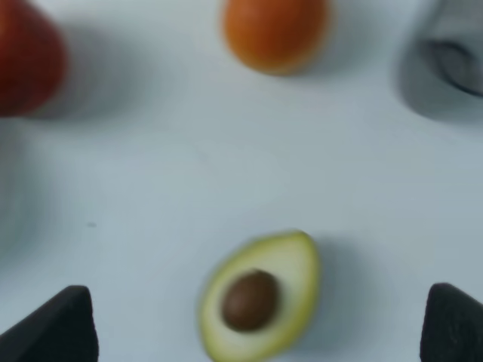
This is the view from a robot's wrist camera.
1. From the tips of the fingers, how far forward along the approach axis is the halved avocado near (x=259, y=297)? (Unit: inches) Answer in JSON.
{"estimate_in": 4.5}
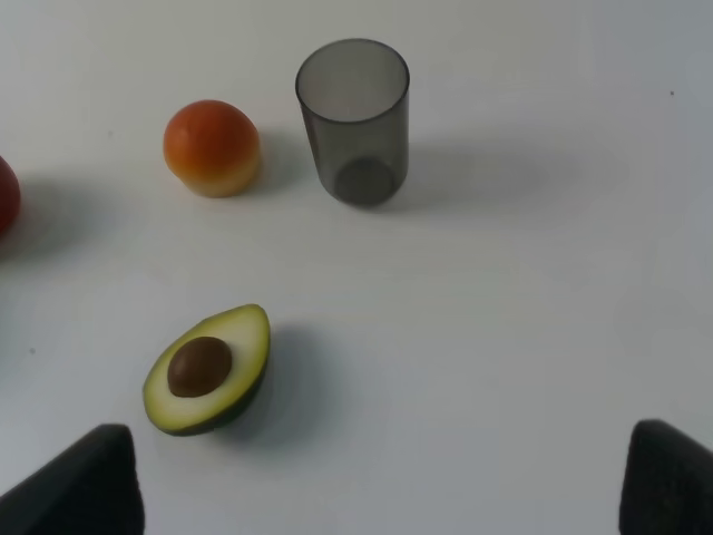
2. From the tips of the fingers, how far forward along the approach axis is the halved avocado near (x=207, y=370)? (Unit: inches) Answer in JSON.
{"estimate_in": 8.9}
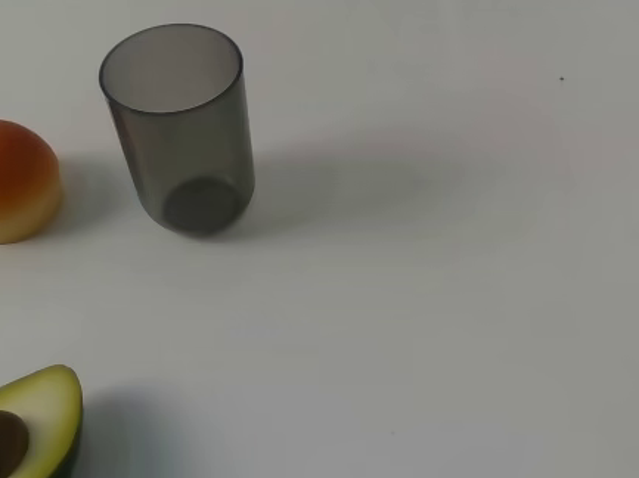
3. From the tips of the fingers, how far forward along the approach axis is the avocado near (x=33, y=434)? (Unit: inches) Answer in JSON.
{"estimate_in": 8.3}
